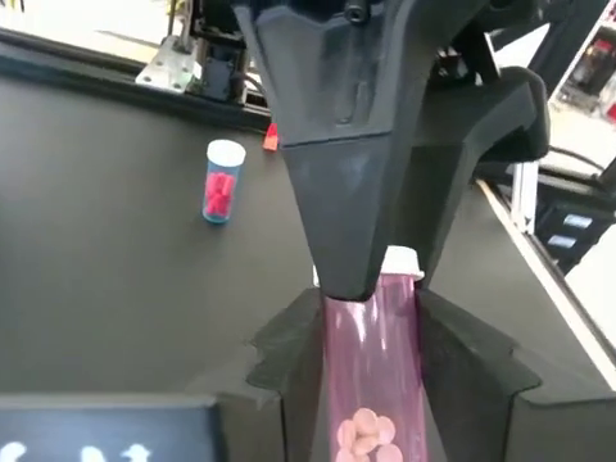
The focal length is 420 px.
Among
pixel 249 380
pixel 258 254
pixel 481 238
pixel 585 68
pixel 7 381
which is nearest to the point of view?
pixel 249 380

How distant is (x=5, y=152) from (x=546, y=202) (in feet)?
2.024

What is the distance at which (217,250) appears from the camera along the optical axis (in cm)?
31.8

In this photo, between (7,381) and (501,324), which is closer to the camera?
(7,381)

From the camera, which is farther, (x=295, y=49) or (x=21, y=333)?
(x=21, y=333)

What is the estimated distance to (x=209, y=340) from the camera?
257 millimetres

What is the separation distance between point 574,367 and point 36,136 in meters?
0.484

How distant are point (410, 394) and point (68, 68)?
1.575 ft

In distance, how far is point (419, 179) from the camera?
0.129 meters

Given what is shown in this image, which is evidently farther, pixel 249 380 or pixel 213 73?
pixel 213 73

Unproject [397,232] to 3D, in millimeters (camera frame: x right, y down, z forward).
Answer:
(28, 1, 127)

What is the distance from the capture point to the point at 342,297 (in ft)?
0.321

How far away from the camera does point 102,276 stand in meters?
0.273

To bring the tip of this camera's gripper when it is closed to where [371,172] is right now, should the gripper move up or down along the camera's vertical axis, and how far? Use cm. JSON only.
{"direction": "up", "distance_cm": 3.3}

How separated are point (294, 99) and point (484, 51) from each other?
0.071 meters

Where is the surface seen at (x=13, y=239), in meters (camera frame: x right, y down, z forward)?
(-0.189, 0.005, 0.277)

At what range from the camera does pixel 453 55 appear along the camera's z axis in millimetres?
135

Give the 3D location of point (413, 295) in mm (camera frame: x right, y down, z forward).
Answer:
(26, 16, 101)

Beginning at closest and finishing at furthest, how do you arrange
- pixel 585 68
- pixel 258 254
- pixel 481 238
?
pixel 258 254 < pixel 481 238 < pixel 585 68

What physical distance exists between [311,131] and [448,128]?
0.177 ft

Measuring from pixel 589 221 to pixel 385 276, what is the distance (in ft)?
2.028

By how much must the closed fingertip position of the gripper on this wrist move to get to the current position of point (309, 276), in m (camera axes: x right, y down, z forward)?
(-0.015, 0.015, 0.215)

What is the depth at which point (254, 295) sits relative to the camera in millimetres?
294

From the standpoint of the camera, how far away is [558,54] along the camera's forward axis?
0.446 m

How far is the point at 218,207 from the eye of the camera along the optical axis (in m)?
0.332

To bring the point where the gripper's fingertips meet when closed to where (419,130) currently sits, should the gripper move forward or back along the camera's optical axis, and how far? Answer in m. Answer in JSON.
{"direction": "forward", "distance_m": 0.027}

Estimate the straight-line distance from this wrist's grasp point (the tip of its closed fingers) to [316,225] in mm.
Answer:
27
